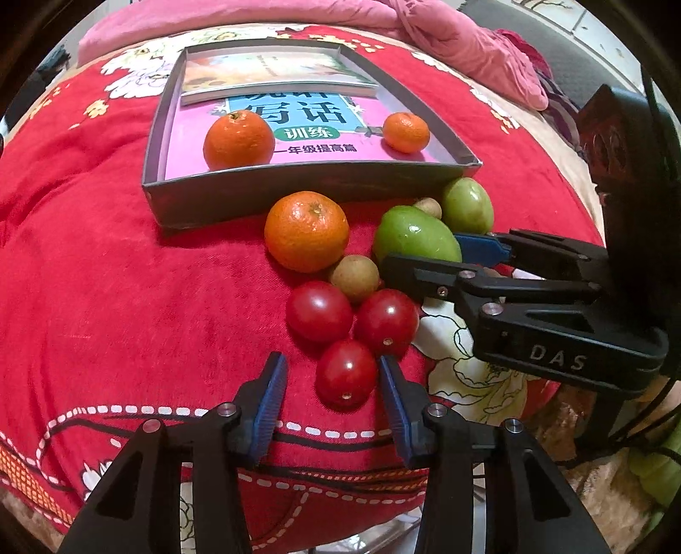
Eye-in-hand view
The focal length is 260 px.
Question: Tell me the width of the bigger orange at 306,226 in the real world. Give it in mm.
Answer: 39 mm

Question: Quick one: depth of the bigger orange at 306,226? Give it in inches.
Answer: 4.4 in

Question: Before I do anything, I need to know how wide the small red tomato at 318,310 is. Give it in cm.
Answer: 3.0 cm

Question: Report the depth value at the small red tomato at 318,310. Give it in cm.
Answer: 11.2 cm

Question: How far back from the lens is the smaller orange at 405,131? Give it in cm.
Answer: 16.5 cm

